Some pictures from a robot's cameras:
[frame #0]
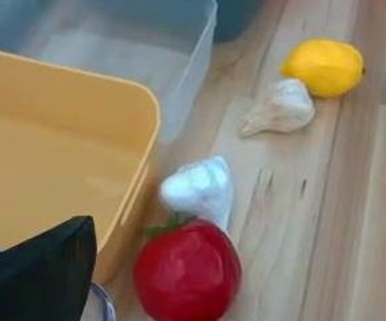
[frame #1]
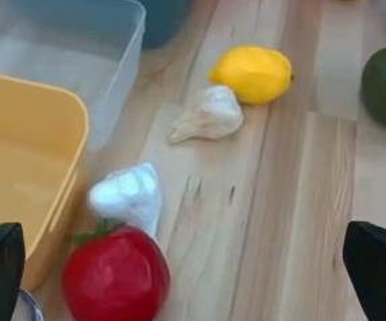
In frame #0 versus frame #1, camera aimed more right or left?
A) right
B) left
B
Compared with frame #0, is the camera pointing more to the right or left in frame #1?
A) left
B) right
B
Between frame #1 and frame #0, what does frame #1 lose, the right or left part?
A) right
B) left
B
